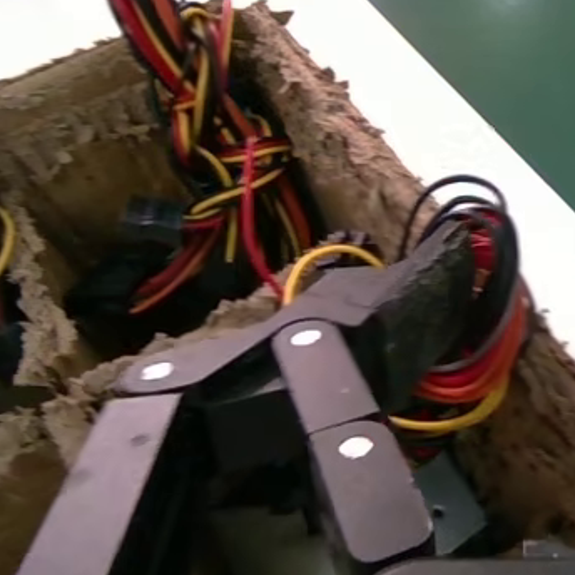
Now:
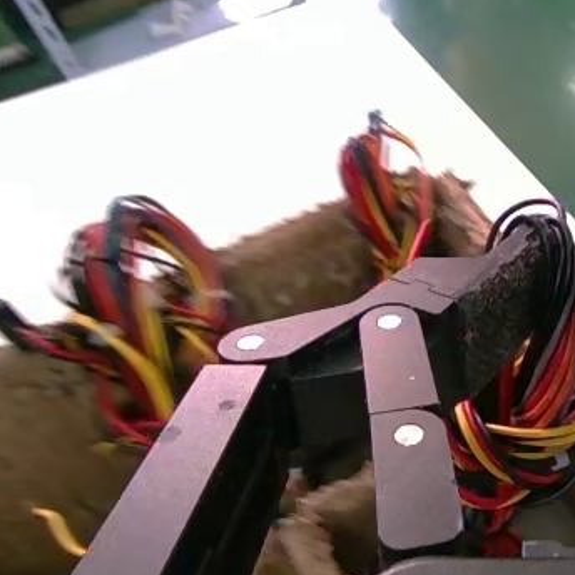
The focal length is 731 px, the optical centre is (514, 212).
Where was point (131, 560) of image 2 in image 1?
on the gripper
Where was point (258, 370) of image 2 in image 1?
on the gripper
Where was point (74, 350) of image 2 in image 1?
out of view
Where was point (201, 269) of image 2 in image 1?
out of view
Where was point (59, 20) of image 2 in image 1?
out of view
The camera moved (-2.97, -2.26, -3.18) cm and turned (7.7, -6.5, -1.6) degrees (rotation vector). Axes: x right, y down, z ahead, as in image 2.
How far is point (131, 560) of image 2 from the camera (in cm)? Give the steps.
In image 1: it moves with the camera, so can't triangulate
Estimated depth ≈ 7.3 cm
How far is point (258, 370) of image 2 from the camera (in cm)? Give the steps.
In image 1: it moves with the camera, so can't triangulate
Estimated depth ≈ 10.5 cm
